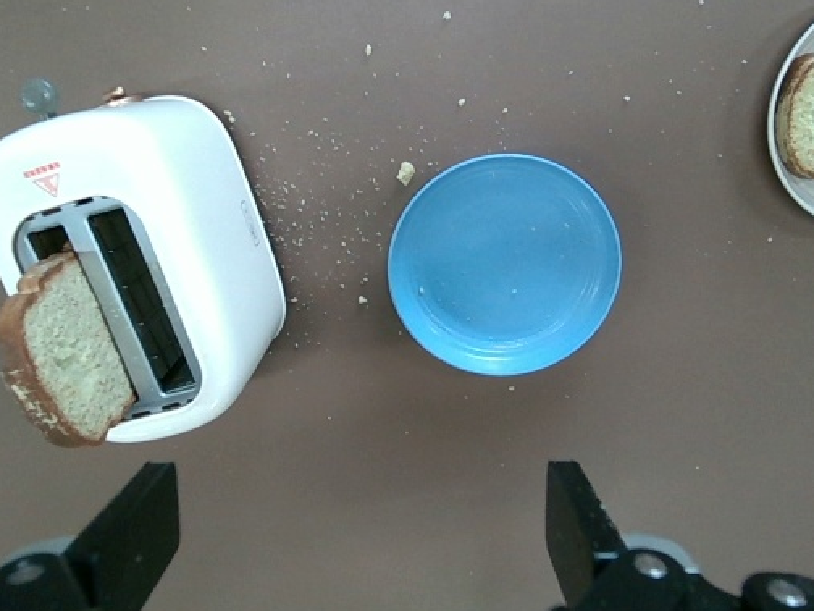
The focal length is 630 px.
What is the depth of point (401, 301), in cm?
54.4
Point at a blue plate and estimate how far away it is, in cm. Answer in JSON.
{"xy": [504, 254], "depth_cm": 54.6}
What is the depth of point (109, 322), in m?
0.41
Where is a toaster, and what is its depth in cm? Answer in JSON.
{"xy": [131, 181], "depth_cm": 37.8}
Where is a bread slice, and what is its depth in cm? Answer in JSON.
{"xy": [67, 377], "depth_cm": 35.9}
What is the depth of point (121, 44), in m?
0.51
